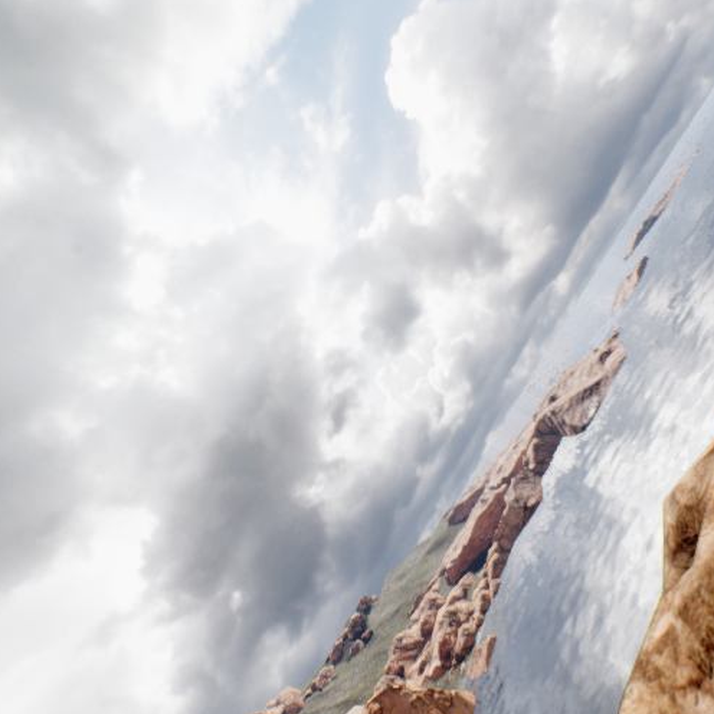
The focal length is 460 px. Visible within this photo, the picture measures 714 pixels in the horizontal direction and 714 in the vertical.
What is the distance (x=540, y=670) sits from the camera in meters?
77.9

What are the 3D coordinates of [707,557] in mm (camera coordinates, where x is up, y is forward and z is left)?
(-1557, 3529, -2713)

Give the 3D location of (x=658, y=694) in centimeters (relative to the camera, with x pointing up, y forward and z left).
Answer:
(-256, 345, -229)

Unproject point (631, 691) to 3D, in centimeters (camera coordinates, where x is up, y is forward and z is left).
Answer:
(-282, 383, -231)

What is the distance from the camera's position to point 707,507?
12.7ft

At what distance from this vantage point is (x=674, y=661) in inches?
137

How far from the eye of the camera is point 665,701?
3.33 m

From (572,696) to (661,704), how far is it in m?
80.3

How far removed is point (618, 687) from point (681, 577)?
70205mm

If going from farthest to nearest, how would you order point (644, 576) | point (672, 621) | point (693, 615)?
point (644, 576) → point (672, 621) → point (693, 615)

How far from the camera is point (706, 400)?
75.4 meters

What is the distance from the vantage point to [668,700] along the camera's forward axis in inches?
130

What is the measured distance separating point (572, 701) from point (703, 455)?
79.1 m

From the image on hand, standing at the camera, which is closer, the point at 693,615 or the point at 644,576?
the point at 693,615

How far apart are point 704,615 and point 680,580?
1.58ft

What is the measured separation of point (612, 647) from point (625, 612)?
4904mm

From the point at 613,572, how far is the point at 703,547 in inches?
3356

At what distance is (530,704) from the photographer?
244 feet

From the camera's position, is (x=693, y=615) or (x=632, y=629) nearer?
(x=693, y=615)

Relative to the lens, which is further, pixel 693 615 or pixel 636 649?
pixel 636 649

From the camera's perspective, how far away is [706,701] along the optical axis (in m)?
3.06

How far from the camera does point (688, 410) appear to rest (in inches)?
3128

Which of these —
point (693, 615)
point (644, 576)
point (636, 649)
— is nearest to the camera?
point (693, 615)
